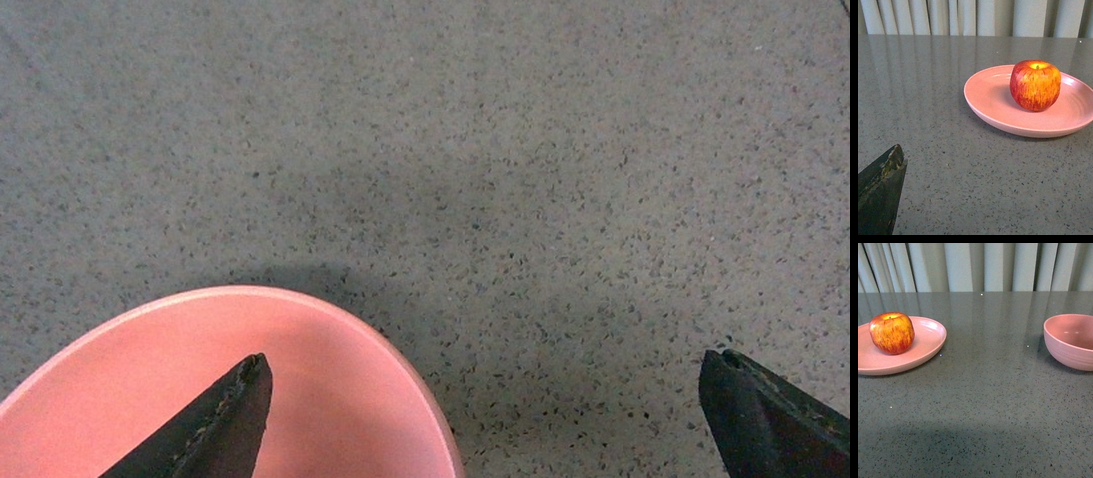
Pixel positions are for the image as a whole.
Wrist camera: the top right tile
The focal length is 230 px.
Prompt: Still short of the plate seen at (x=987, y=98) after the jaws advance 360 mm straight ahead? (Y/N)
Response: N

